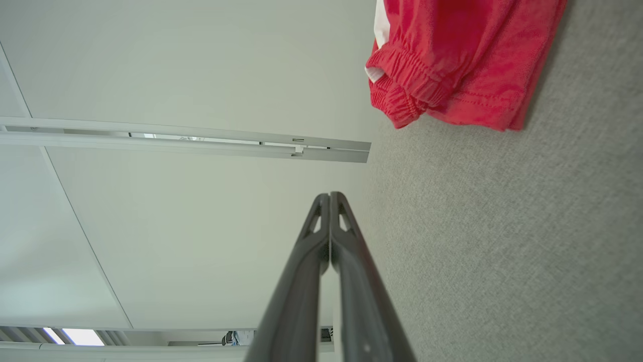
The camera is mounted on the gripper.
### Please estimate how far the surface at 369,219 lies from the surface at 552,258. In inches, please. No need to be exact. Number only.
10

### what depth is the surface at 100,83 at
In inches, please. No need to be exact. Number only.
25

### Estimate how far from the lens the surface at 478,296 is. In inches, please. No need to be exact. Number only.
7

### Tell me which of the surface at 312,85 and the surface at 369,219 sits nearer to the lens.
surface at 369,219

### In this image, is the surface at 538,97 over 3 inches away from the camera? Reply YES or NO.
YES

### Is the surface at 503,111 less than 10 inches from the camera? Reply YES or NO.
YES

